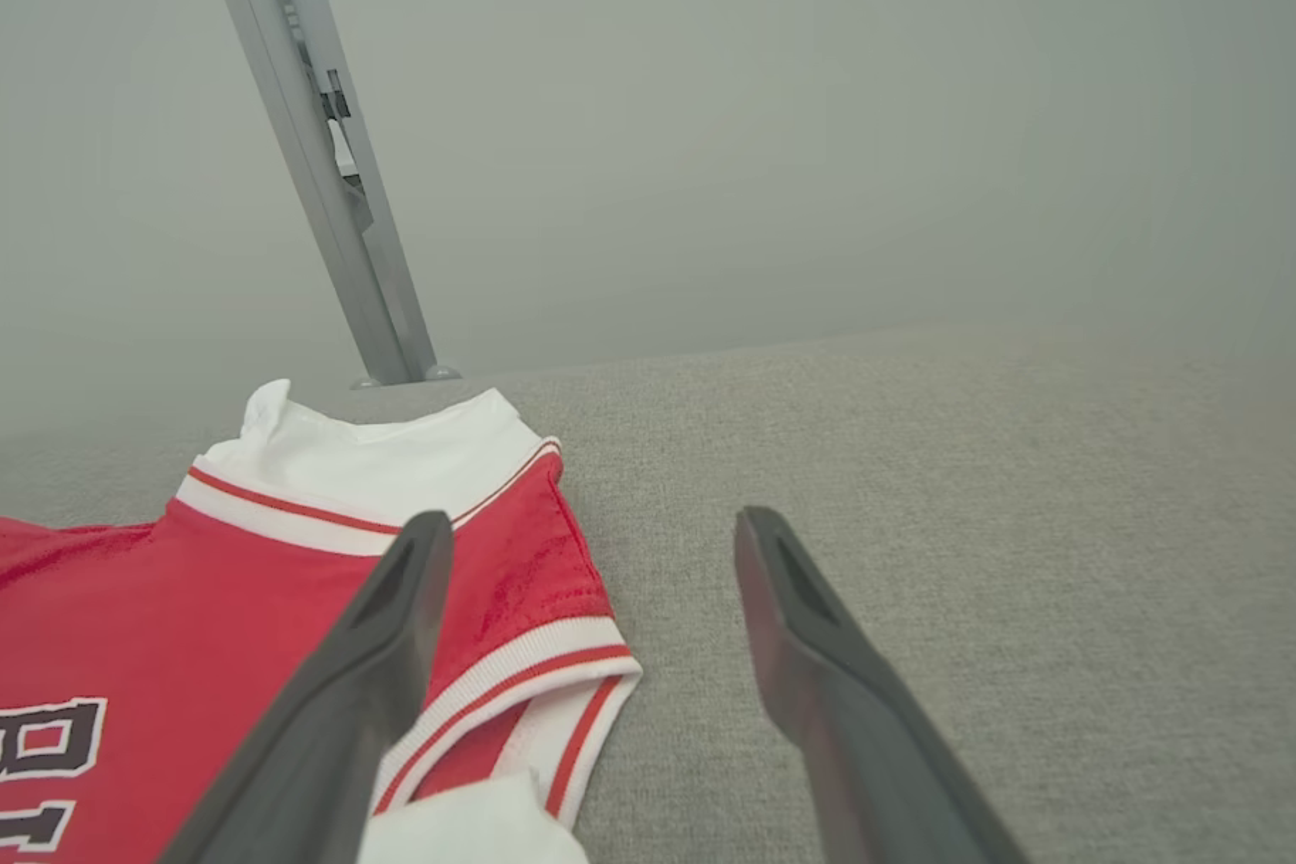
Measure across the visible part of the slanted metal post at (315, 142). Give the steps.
Actual size ≈ 7.3 cm
Endpoints: (283, 154), (365, 126)
Size in pixels = √((365 - 283)² + (154 - 126)²) = 87 px
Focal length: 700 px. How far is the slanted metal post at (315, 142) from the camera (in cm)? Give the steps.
Distance from the camera = focal length × actual size / size in pixels = 700 × 7.3 / 87 = 58.7 cm
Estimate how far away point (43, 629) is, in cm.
22.3
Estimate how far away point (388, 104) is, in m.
0.554
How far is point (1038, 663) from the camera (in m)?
0.174
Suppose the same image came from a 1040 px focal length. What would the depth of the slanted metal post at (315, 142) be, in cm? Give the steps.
Distance from the camera = focal length × actual size / size in pixels = 1040 × 7.3 / 87 = 87.3 cm
